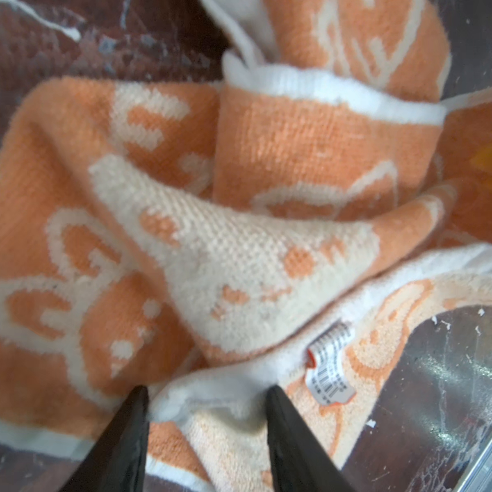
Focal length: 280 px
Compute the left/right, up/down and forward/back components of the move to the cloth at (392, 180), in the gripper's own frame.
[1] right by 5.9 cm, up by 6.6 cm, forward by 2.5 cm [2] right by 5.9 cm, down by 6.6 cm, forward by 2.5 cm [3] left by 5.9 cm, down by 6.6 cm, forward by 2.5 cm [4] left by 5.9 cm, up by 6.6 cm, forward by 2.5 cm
[1] right by 5.9 cm, up by 6.6 cm, forward by 2.5 cm
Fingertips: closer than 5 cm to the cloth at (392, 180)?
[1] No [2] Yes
[1] No
